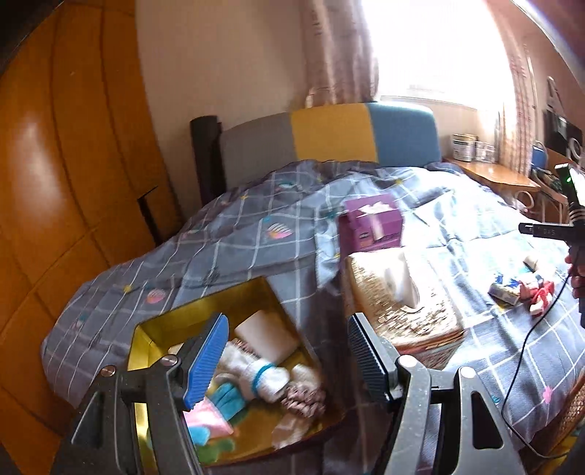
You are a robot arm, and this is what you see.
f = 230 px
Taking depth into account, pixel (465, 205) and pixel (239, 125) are 107 cm apart.
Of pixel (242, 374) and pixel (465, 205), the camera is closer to pixel (242, 374).
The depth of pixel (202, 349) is 8 cm.
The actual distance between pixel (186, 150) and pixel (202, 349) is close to 150 cm.
